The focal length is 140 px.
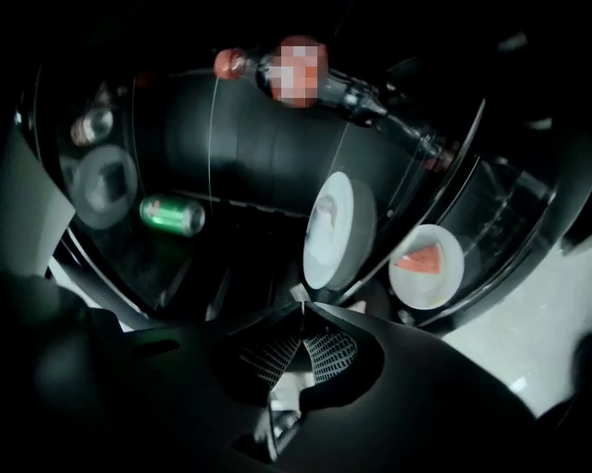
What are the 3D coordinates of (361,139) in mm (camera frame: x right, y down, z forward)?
(100, -164, 201)

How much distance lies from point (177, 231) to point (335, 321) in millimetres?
249

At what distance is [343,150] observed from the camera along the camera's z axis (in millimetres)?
216

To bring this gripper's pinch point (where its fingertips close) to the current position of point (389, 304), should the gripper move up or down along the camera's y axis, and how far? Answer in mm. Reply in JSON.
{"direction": "down", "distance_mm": 79}

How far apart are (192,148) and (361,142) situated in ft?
1.067

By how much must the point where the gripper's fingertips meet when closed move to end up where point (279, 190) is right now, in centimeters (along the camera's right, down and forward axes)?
(-4.1, -14.9, 17.9)

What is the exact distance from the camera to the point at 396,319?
0.679 feet

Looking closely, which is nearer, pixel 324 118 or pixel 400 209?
pixel 324 118

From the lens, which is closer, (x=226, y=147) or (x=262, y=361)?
(x=262, y=361)

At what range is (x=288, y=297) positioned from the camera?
18.3 cm

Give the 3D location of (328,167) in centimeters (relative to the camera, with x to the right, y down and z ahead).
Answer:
(5.1, -13.1, 25.0)

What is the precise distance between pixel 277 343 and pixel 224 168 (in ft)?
1.008

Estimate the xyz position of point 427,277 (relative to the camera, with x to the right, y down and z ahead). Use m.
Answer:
(0.215, 0.072, 0.187)

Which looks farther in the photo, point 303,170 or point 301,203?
point 301,203

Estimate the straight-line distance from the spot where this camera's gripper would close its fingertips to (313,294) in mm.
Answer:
88

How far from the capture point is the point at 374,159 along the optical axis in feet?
0.736

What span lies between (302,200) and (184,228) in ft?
0.755

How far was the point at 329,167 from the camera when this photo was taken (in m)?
0.250

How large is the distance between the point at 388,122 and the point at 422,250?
18.3cm

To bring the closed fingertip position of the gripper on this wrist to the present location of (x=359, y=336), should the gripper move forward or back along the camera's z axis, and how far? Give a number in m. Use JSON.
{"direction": "back", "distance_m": 0.050}

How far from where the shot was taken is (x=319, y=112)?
0.188 metres

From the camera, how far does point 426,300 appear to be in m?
0.173

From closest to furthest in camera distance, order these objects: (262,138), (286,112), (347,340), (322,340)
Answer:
(347,340) < (322,340) < (286,112) < (262,138)

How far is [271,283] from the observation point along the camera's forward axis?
192 millimetres

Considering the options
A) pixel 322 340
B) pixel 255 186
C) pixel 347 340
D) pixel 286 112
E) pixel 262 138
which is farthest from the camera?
pixel 255 186

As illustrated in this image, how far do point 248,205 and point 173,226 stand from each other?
16.0cm

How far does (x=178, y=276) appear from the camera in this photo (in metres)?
0.152
